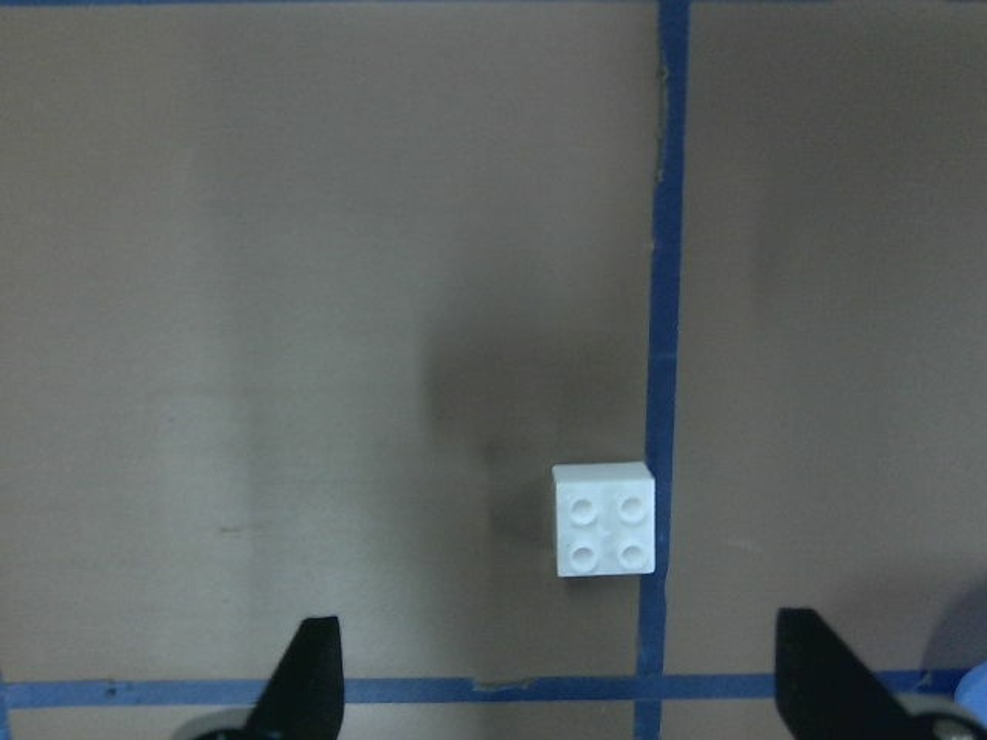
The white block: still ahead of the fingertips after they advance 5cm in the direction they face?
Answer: yes
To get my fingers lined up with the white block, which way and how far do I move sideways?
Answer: The TCP must translate sideways to align with the white block, by 2.1cm right.
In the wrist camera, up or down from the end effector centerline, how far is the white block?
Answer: In the eye-in-hand camera, the up/down gap between the gripper's aim and the white block is 0.8cm up.
